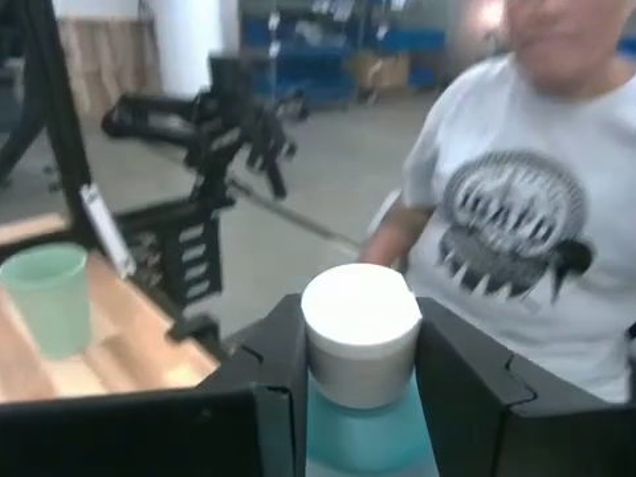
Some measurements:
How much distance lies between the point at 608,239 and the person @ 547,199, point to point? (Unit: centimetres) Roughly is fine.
Roughly 9 centimetres in a straight line.
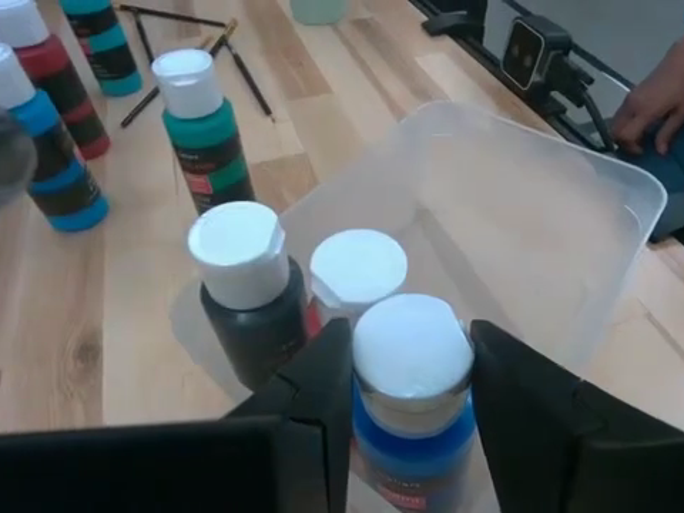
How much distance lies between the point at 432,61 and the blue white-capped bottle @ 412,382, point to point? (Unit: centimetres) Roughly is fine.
Roughly 39 centimetres in a straight line.
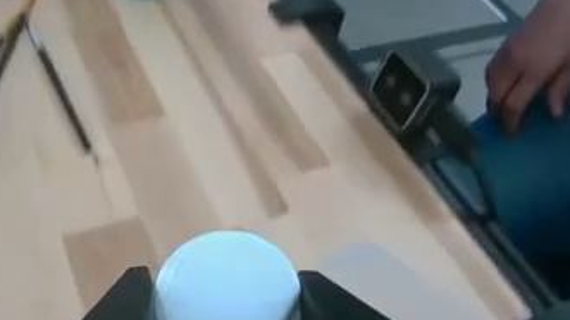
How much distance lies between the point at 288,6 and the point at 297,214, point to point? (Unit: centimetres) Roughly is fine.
Roughly 20 centimetres in a straight line.
